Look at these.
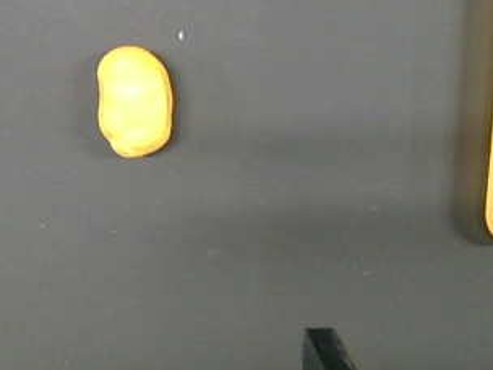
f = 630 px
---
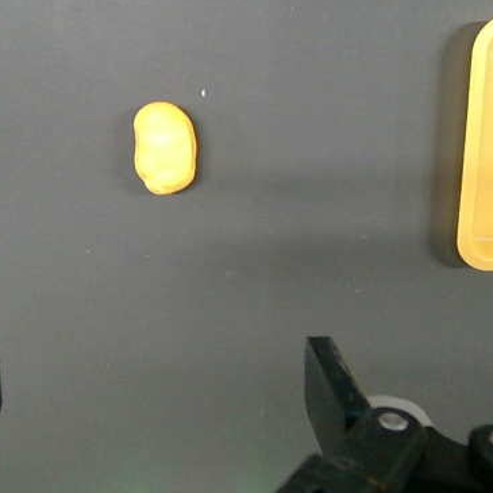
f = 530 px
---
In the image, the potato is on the left.
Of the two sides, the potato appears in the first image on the left.
